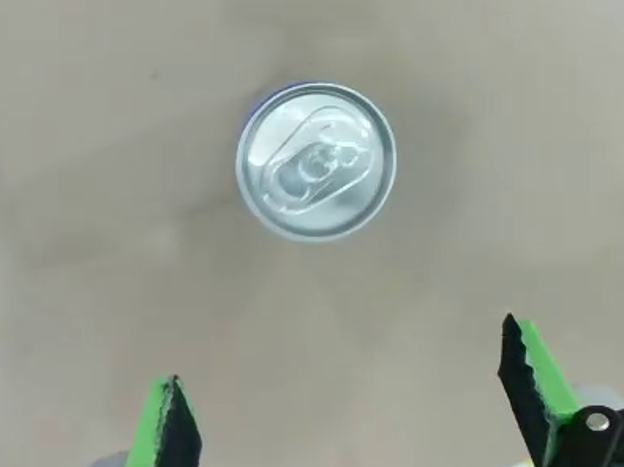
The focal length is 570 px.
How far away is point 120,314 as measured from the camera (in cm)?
32.0

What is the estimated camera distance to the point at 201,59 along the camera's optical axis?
11.38 inches

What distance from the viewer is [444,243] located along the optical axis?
333 mm

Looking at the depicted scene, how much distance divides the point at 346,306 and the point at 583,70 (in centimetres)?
20.6

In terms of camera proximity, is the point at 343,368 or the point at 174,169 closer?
the point at 174,169

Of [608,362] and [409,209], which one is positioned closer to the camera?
[409,209]

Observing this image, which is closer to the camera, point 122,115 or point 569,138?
point 122,115

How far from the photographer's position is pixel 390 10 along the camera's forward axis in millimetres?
294

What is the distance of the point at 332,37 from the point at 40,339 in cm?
24.7

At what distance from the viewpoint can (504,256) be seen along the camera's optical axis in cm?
34.0

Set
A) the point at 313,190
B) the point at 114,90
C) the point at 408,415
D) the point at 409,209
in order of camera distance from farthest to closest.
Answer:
the point at 408,415 → the point at 409,209 → the point at 114,90 → the point at 313,190

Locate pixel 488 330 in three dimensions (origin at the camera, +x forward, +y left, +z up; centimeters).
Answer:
(35.3, -11.3, -6.3)

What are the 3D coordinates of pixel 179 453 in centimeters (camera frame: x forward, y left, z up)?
(11.6, 2.9, -4.8)

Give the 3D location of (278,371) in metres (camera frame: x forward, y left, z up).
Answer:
(0.341, 0.020, -0.084)

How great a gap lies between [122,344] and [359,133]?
0.22 m

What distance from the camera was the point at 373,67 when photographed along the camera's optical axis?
301 mm

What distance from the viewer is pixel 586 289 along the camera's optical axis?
0.35 metres

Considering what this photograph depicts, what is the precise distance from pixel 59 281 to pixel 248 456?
0.541 ft

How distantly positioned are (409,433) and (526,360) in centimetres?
28.0

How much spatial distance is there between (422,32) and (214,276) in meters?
0.18

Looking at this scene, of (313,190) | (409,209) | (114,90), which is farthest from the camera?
(409,209)

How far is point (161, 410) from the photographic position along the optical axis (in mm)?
117

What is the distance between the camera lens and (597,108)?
323 millimetres
